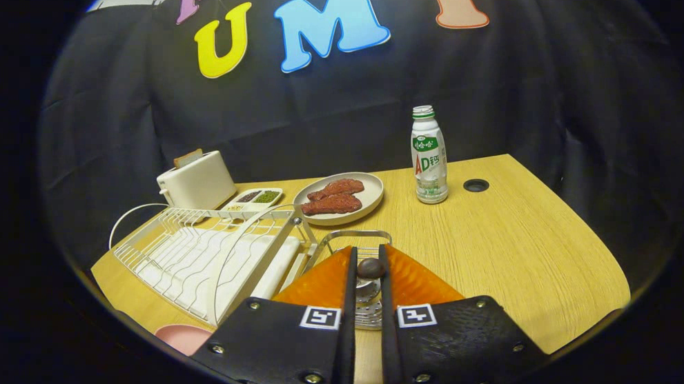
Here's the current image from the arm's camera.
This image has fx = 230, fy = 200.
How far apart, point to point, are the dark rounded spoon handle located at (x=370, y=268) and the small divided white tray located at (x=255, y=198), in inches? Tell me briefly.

About 20.9 in.

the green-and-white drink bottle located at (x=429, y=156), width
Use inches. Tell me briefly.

Just about 2.3 in.

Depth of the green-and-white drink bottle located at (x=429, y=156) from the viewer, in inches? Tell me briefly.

It's roughly 14.3 in from the lens.

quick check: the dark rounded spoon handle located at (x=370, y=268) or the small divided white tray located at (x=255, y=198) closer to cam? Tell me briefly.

That's the dark rounded spoon handle.

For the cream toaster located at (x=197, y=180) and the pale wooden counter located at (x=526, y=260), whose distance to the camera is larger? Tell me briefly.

That would be the cream toaster.

